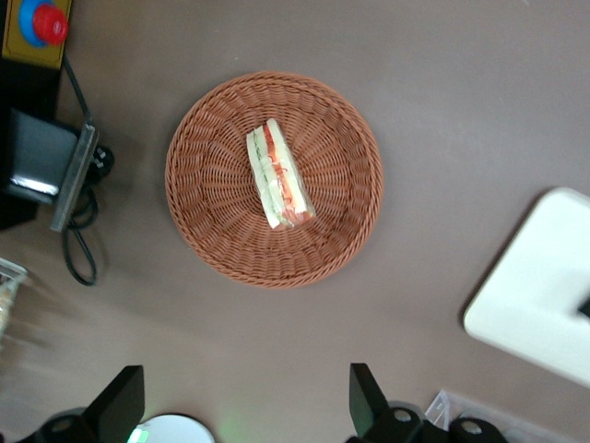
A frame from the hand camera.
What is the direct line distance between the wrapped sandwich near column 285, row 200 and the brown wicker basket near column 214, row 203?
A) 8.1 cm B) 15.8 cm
B) 15.8 cm
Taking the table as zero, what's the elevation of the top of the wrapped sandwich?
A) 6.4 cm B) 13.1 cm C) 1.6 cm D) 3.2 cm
B) 13.1 cm
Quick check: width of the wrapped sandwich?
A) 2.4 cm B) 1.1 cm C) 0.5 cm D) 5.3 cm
D) 5.3 cm
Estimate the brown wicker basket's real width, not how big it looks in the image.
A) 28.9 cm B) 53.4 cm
A) 28.9 cm
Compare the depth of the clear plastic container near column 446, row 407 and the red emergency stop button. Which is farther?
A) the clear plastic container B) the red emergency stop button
A) the clear plastic container
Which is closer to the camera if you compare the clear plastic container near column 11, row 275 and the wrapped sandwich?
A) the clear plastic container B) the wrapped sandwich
B) the wrapped sandwich
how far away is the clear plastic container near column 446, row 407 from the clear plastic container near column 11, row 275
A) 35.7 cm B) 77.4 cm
B) 77.4 cm
